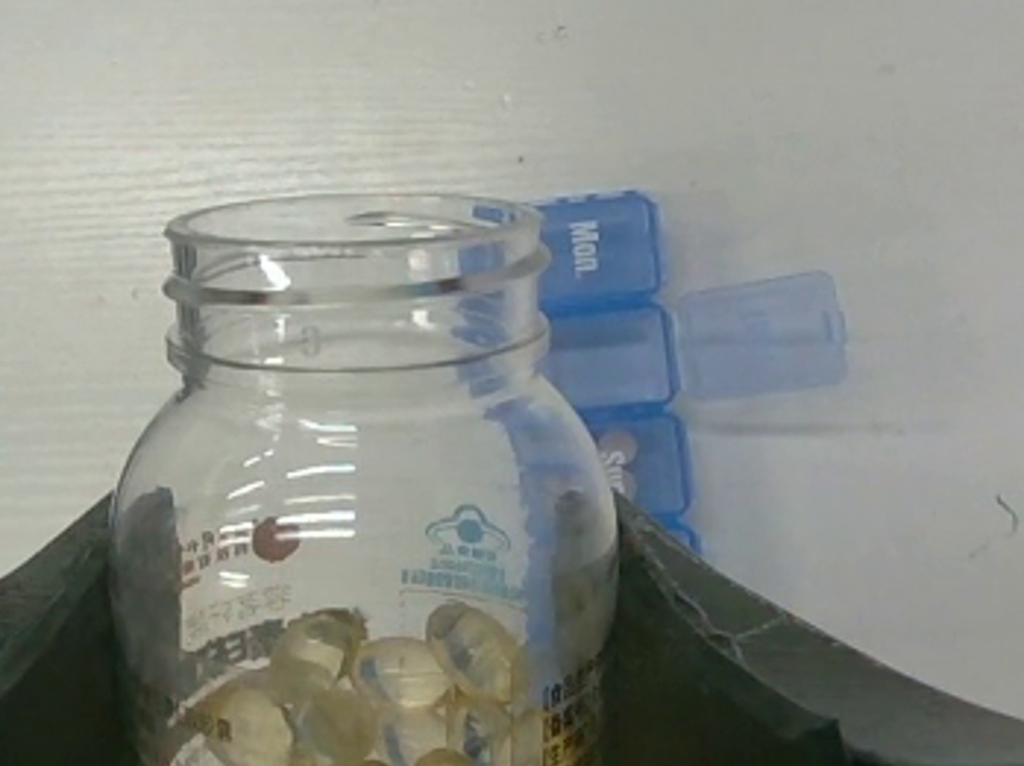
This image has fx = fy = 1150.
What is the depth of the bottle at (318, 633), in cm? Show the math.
Actual size ≈ 4.6 cm
Edge pixels: (118, 633), (605, 633)
Size in the image = 605 − 118 = 487 px
Distance from the camera = focal length × actual size ÷ size in the image = 1150 × 4.6 ÷ 487 = 10.9 cm
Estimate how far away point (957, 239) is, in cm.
30.7
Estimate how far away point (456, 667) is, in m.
0.100
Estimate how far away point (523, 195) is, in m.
0.320
